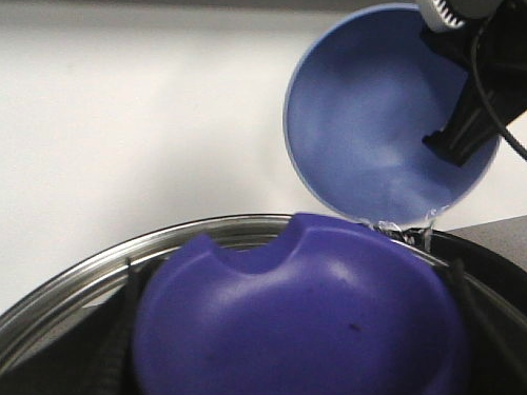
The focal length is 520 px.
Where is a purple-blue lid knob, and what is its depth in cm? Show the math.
Pixel: (303, 332)
Edges: (136, 319), (461, 319)
Apparent size = 461 - 136 = 325 px
Physical size ≈ 5.4 cm
Depth = focal length × physical size / apparent size = 520 × 5.4 / 325 = 8.6 cm
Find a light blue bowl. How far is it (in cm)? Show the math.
Pixel: (371, 121)
Edges: (318, 40), (446, 209)
Apparent size = √((446 - 318)² + (209 - 40)²) = 212 px
Physical size ≈ 13.6 cm
Depth = focal length × physical size / apparent size = 520 × 13.6 / 212 = 33.4 cm
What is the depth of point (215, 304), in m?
0.087
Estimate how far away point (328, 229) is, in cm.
10.0
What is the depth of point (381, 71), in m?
0.351
